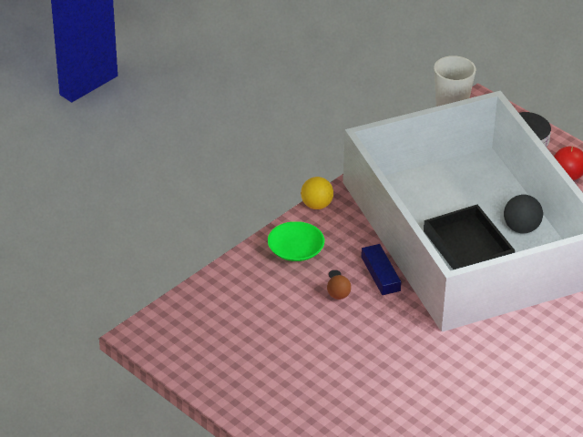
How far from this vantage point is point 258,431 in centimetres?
282.1

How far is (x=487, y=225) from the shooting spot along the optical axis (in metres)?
3.16

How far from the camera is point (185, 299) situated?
3.04 m

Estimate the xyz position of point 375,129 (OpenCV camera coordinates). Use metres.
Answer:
(0.145, -0.153, 3.194)

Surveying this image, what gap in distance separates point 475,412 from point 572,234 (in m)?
0.42

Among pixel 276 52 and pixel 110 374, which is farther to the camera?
pixel 276 52

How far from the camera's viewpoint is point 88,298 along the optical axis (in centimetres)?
418.7

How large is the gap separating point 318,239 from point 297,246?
0.04m

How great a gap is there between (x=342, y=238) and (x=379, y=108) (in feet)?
5.26

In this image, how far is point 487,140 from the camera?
10.891 feet

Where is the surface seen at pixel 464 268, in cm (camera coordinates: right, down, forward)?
(27.3, 7.8, 292.4)

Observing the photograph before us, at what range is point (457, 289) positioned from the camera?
9.627 ft

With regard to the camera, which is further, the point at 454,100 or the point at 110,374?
the point at 110,374

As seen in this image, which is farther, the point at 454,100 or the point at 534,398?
the point at 454,100

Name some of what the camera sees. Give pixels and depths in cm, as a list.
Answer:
- block (381, 269): 306.1 cm
- bowl (296, 240): 314.1 cm

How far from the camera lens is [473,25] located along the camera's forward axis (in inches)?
196.71

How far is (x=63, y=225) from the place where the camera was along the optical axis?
4.37 meters

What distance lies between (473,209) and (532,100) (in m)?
1.63
